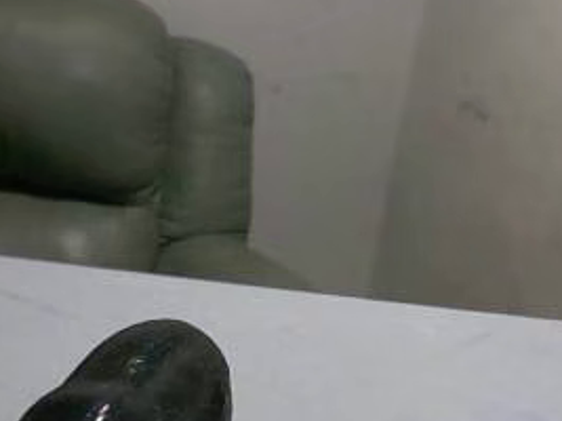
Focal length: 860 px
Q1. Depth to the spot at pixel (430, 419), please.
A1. Estimated at 21.4 in.

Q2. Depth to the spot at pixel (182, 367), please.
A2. Estimated at 3.6 in.

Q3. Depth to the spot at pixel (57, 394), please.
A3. Estimated at 3.2 in.

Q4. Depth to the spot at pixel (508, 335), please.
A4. Estimated at 30.7 in.

